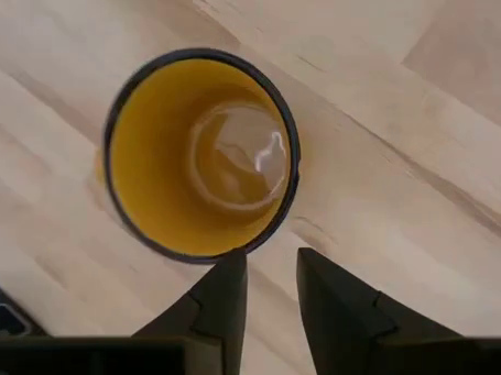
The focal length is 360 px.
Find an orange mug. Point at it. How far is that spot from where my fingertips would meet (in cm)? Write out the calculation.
Where the fingertips would meet: at (277, 261), depth ≈ 10.9 cm
Orange mug: at (199, 150), depth ≈ 28.2 cm
Forward = object depth - fingertip depth = 28.2 - 10.9 = 17.3 cm
Right of the fingertips ≈ -4.4 cm
Down from the fingertips ≈ -5.8 cm
Straight-line distance = sqrt(forward^2 + right^2 + down^2) = sqrt(17.3^2 + (-4.4)^2 + (-5.8)^2) = 18.8 cm
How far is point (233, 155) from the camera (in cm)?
28.0
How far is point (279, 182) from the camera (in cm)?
27.2
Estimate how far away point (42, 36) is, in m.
0.320
